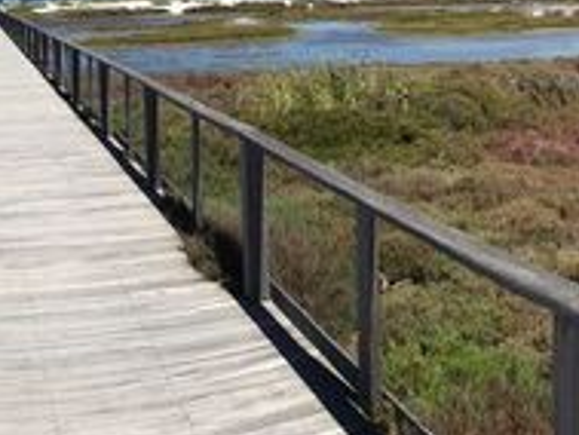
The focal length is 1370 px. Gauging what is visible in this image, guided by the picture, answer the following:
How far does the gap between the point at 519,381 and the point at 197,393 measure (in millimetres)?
3066

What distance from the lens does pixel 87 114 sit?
16.0 meters

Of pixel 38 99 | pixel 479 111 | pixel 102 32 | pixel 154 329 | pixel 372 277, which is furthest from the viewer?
pixel 102 32

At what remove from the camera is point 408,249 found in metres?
12.5

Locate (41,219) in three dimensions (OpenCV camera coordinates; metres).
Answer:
(-1.73, 0.01, 9.38)

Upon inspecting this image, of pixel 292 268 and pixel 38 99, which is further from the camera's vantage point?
pixel 38 99

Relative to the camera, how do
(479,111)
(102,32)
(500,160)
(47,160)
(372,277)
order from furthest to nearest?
(102,32)
(479,111)
(500,160)
(47,160)
(372,277)

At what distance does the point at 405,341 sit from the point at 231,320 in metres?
2.67

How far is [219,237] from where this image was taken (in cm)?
848

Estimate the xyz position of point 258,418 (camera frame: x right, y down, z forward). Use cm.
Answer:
(-14, 80, 554)

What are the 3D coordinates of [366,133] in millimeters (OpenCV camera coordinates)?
(1143, -1335, 21903)

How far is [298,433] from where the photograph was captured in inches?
212

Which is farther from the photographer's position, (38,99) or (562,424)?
(38,99)

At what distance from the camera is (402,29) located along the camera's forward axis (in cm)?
7240

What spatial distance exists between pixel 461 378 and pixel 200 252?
1.77 metres

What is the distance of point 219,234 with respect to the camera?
8534mm

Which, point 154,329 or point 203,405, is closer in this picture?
point 203,405

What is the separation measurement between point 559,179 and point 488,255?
15157 millimetres

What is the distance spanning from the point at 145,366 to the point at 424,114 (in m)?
18.4

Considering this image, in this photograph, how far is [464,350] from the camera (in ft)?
30.8

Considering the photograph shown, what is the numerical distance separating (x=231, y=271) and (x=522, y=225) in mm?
7739

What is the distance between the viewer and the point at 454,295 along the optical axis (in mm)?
11018

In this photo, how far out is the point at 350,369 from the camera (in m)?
5.97
